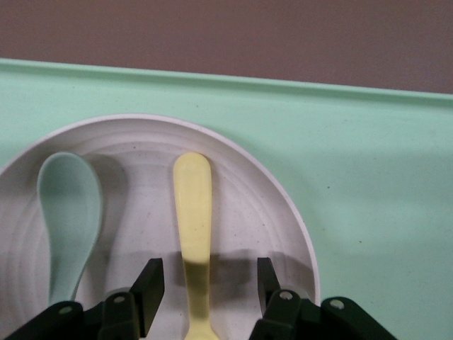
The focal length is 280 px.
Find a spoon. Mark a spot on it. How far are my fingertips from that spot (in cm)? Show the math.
Where the fingertips would meet: pixel (210, 270), depth ≈ 16.4 cm
Spoon: pixel (69, 194), depth ≈ 15.3 cm
Forward = object depth - fingertip depth = 15.3 - 16.4 = -1.1 cm
Right of the fingertips ≈ -7.9 cm
Down from the fingertips ≈ -4.7 cm
Distance = sqrt(forward^2 + right^2 + down^2) = sqrt((-1.1)^2 + (-7.9)^2 + (-4.7)^2) = 9.3 cm
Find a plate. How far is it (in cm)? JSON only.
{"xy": [132, 150], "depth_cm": 16.4}
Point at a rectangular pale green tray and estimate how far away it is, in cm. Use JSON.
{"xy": [361, 157], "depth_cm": 17.0}
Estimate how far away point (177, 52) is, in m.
0.17
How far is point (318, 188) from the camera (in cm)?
17.1
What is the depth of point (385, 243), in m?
0.17
